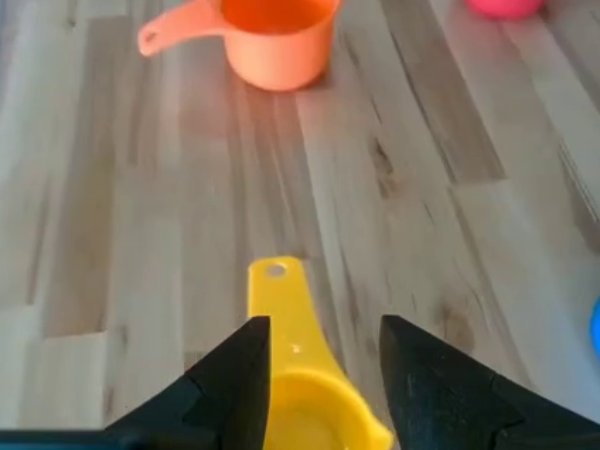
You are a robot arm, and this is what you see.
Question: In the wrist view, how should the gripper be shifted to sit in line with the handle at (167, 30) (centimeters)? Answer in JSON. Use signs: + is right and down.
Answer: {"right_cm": -9.6, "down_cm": -9.7}

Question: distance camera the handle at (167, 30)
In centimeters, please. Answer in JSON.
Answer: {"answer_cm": 31.7}

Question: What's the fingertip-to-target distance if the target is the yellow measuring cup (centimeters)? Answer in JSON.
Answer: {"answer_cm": 13.8}

